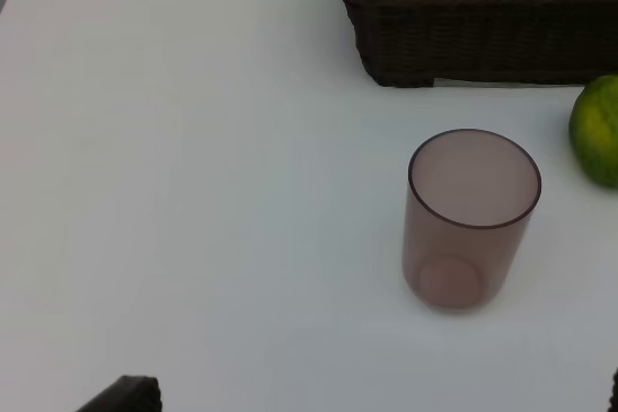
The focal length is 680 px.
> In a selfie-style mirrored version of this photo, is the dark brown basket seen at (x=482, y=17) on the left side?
yes
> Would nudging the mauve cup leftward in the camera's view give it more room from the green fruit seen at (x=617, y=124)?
yes
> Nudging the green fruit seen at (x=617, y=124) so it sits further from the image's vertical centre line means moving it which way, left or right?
right
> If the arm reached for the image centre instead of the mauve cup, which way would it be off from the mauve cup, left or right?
left
